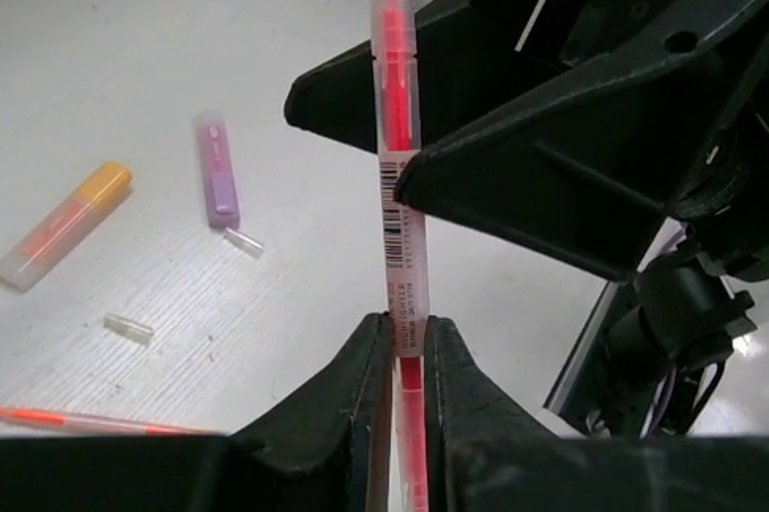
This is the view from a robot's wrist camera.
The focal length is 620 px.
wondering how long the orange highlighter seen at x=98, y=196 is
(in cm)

11.7

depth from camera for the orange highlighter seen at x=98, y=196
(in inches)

18.0

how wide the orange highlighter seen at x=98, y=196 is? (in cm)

2.9

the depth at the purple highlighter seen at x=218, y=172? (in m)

0.510

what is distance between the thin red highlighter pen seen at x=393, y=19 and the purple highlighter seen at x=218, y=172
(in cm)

41.5

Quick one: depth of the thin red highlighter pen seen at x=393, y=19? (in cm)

13.2

